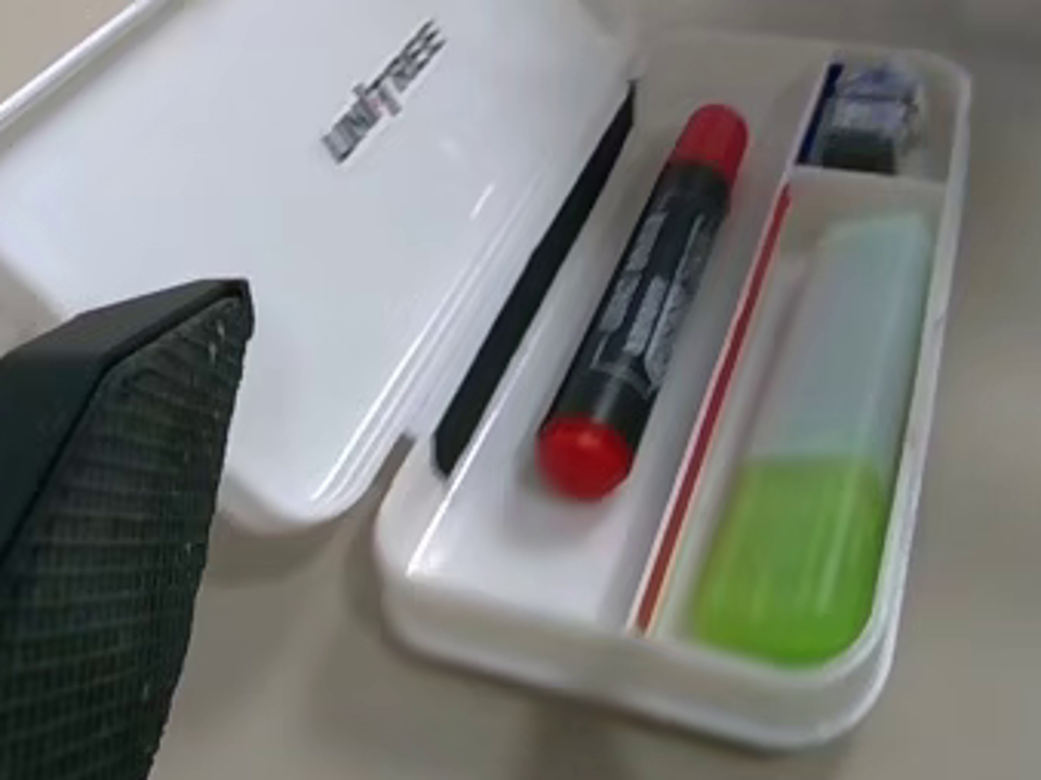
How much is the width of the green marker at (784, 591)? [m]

roughly 0.026m

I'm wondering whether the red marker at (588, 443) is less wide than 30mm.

yes

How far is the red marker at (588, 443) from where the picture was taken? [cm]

roughly 21.7cm

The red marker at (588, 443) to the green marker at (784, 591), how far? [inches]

roughly 1.9in

